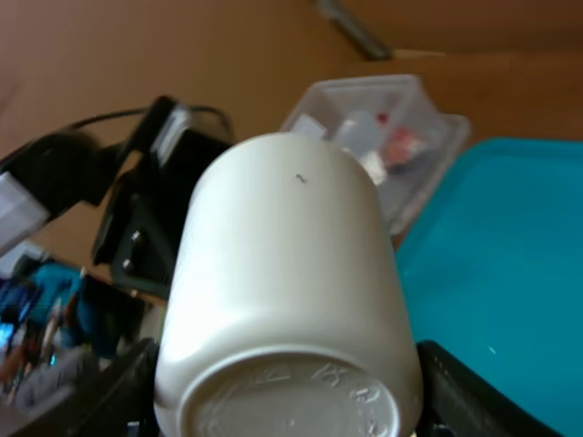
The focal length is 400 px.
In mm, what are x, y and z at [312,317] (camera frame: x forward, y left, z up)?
(74, -4, -19)

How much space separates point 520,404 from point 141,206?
0.32 m

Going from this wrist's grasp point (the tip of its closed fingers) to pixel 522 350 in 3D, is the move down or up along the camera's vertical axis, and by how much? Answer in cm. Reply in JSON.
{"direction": "down", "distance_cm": 7.6}

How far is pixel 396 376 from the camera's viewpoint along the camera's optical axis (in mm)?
76

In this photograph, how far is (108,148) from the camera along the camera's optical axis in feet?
1.10

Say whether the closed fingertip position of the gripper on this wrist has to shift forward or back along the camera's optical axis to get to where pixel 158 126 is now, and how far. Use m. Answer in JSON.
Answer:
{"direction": "forward", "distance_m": 0.242}

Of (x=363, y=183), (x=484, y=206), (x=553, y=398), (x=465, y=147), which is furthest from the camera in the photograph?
(x=465, y=147)

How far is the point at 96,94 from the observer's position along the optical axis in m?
0.82

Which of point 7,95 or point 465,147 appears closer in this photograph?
point 465,147

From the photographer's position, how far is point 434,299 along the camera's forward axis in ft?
1.39

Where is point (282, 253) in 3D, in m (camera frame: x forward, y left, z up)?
(0.085, 0.002, -0.007)

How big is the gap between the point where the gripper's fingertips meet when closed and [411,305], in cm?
37.7

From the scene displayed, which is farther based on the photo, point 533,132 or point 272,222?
point 533,132

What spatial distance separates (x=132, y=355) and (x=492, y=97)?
564mm

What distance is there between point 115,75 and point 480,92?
0.70 m

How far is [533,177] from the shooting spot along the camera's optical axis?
1.339ft

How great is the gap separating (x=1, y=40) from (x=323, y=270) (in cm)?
93.0

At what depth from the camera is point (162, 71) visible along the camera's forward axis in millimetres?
851

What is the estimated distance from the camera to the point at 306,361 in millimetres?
74

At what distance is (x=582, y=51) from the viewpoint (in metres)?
0.45

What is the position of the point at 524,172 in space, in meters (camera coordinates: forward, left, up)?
(0.420, -0.248, 0.049)

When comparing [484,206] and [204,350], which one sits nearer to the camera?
[204,350]

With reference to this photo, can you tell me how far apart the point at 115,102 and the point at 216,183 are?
0.84 metres

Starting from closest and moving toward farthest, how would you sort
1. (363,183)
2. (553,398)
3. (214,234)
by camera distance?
(214,234) → (363,183) → (553,398)

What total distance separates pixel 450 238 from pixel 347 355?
41.3cm

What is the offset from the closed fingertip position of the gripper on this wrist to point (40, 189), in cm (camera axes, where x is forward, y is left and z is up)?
(21.4, 19.8, 5.7)

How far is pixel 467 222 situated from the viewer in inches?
17.42
